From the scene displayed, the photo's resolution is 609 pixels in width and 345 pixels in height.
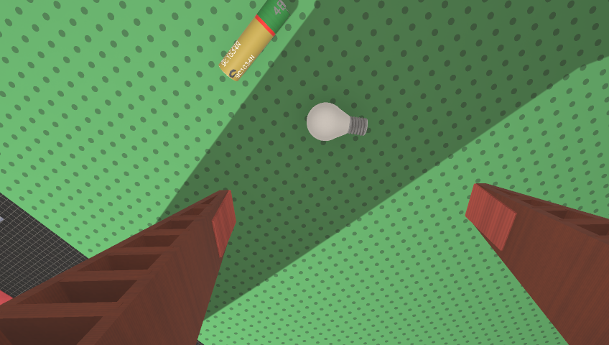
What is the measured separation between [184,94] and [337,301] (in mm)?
229

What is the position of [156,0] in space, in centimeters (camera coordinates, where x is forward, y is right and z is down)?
(14.6, -8.6, -10.0)

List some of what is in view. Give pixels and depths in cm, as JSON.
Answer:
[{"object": "battery", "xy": [254, 39], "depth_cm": 14.2}, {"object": "bulb", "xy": [333, 122], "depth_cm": 15.2}]

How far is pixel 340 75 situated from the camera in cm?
16.4

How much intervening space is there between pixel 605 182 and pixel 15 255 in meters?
1.914

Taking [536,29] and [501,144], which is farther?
[501,144]

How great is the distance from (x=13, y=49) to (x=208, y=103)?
0.120 m

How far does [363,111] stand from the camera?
0.569 ft

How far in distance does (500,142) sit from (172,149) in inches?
9.48

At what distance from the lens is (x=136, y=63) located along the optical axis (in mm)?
159

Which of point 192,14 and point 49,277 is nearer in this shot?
point 192,14

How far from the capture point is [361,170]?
19.2 centimetres

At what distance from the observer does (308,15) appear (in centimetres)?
15.0

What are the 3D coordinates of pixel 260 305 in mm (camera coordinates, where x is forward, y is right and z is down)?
(250, -44, 133)

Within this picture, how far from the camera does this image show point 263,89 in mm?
167

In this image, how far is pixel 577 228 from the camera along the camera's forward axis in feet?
0.235

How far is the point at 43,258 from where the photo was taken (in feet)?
3.888
